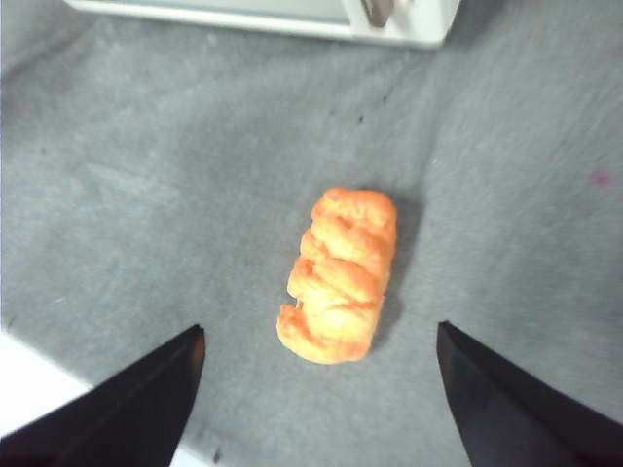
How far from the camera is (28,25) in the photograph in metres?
0.488

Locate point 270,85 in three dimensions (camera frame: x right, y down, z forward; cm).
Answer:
(-4.0, -12.0, 35.8)

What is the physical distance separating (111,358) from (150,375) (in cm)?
27.7

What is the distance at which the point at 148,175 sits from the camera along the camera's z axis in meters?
0.371

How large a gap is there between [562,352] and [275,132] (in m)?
0.242

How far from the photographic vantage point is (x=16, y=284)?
1.259ft

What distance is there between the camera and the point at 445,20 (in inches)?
10.50

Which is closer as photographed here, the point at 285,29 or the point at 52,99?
the point at 285,29

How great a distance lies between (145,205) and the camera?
36.4 centimetres

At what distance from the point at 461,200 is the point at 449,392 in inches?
7.49

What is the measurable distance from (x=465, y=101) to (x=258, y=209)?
0.541ft

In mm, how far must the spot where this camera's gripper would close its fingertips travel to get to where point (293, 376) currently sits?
175

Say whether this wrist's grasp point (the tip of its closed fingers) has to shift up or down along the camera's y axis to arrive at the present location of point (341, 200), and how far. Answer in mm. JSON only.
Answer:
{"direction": "up", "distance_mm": 49}

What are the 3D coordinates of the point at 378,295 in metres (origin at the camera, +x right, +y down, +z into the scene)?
(0.035, 0.037, 0.258)

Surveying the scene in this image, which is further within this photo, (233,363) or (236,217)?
(236,217)

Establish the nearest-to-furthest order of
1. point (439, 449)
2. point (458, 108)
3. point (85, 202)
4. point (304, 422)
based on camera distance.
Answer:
point (439, 449), point (304, 422), point (458, 108), point (85, 202)

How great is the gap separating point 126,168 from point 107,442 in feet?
1.128

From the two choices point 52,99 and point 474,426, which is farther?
point 52,99

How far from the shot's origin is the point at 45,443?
0.228 feet

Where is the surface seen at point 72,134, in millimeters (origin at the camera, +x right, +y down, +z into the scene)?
(-232, -92, 415)

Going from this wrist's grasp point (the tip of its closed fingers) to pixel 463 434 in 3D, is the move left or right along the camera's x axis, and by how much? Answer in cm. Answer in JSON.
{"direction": "right", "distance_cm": 3.3}

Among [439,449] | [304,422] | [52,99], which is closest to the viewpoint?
[439,449]

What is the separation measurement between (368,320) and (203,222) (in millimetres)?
159

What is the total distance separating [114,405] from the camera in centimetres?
8.1

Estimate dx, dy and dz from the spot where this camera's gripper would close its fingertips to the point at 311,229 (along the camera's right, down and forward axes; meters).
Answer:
(-0.006, -0.032, 0.153)

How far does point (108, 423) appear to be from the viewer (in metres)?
0.077

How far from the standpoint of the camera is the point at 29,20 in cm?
49.1
